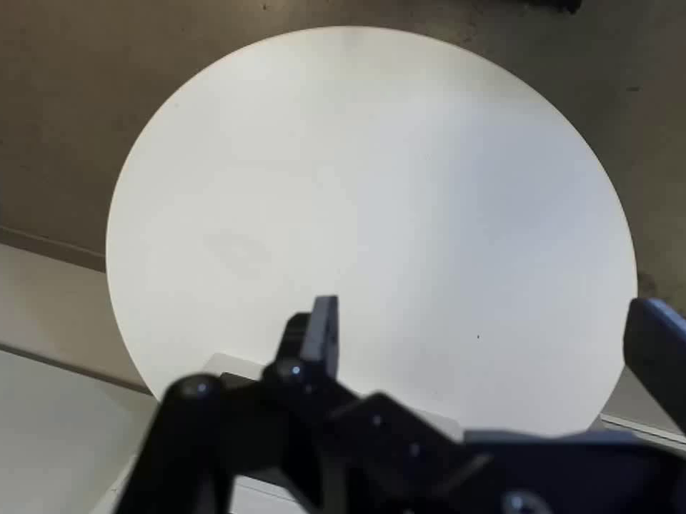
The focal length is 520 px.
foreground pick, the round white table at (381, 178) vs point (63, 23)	the round white table at (381, 178)
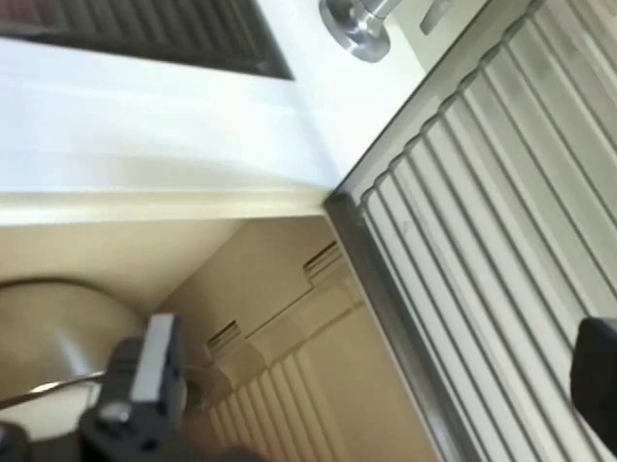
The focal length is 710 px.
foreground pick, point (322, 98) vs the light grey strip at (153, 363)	the light grey strip at (153, 363)
